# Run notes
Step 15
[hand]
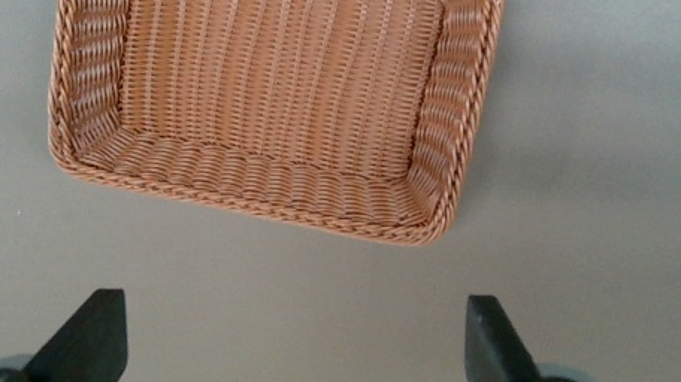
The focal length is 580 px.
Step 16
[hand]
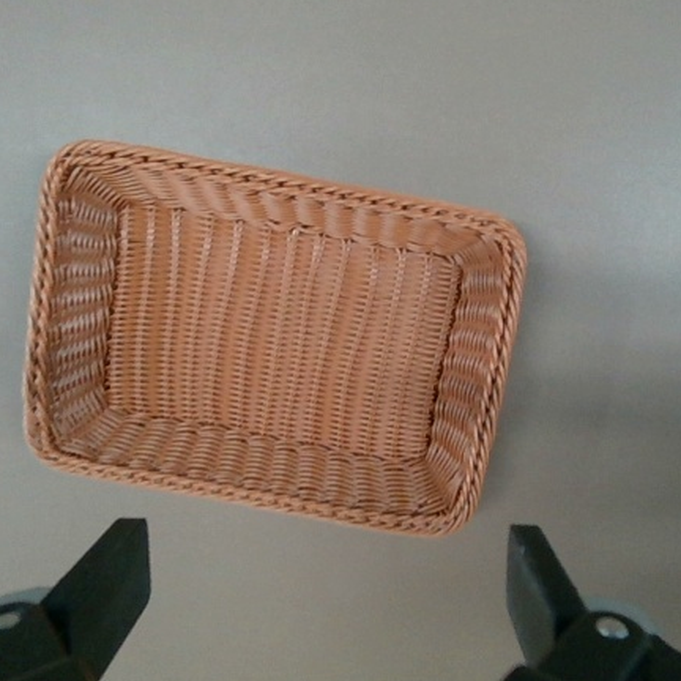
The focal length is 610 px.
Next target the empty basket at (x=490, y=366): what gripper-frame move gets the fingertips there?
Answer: Right: 10.0 cm; up: 0.9 cm; forward: 28.3 cm.
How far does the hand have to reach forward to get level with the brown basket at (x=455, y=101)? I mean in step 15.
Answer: 32.5 cm.
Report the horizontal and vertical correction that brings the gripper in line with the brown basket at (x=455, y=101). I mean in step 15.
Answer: Right: 11.3 cm; up: 3.9 cm.
